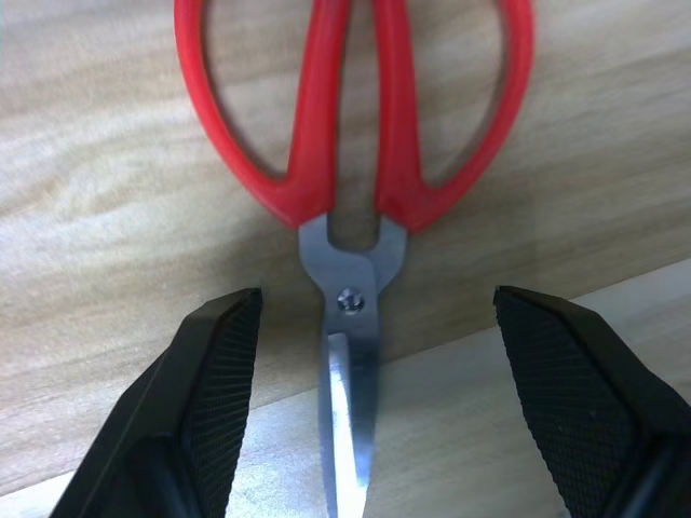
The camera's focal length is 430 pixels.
In this photo, does the red-handled scissors located at 400,140 lie less than 20 centimetres from the point the shot was taken from? It may not be in the frame, in which case answer "unknown".
yes
I need the actual distance from the spot at 546,181 to the spot at 19,163, not the on-screen one.
That's roughly 13 centimetres.
